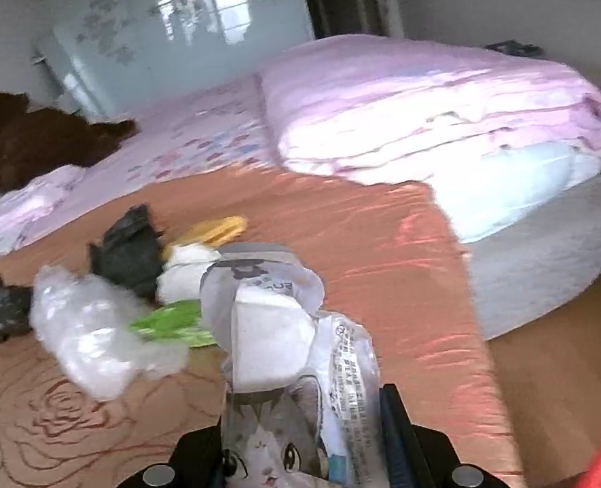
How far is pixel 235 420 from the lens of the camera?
3.50 inches

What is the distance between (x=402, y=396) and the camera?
0.649 ft

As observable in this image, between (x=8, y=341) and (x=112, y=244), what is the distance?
0.551 feet

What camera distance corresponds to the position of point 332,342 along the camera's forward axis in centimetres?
10.4

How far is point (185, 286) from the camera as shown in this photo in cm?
27.0

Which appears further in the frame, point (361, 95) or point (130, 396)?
point (361, 95)

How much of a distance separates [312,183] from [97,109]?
3723 millimetres

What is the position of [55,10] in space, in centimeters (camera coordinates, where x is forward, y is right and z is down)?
(288.8, -220.8, -220.3)

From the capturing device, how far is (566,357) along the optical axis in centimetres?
82.1

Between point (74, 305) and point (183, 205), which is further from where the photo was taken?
point (183, 205)

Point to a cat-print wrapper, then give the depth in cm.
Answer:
(298, 448), 8.0 cm

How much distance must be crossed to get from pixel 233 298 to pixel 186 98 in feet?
7.84

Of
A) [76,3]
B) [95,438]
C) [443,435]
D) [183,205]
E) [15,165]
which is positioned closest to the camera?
[443,435]

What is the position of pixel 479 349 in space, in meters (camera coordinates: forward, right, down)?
(0.214, 0.100, 0.057)

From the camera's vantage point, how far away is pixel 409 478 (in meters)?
0.07

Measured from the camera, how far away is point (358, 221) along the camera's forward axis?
13.97 inches

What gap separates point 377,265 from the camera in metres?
0.30

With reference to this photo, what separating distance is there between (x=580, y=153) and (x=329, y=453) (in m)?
1.07
